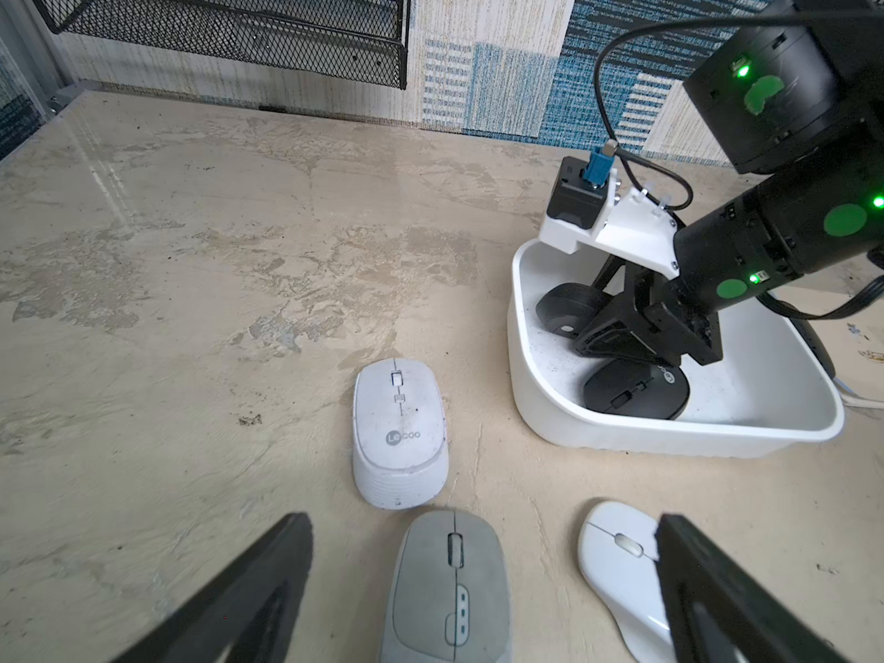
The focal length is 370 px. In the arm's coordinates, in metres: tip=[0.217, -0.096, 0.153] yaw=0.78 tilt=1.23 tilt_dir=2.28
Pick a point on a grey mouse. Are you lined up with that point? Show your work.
Grey mouse: pixel (451, 590)
Spot straight below the gripper: (441, 604)
Error right in the picture ≈ 0.005 m
Error up in the picture ≈ 0.005 m
Picture right, in the arm's axes = (cos(yaw), sin(yaw)) = (cos(0.78), sin(0.78)) = (0.711, 0.703)
Picture up, in the arm's axes = (-sin(yaw), cos(yaw)) = (-0.703, 0.711)
Move = error right * picture right + error up * picture up = 0.005 * (0.711, 0.703) + 0.005 * (-0.703, 0.711) = (0.000, 0.007) m
Target = tip + move = (0.217, -0.096) + (0.000, 0.007) = (0.217, -0.089) m
Distance to move = sqrt(0.000^2 + 0.007^2) = 0.007 m
Lined up (within 0.02 m)? 0.007 < 0.02, so yes
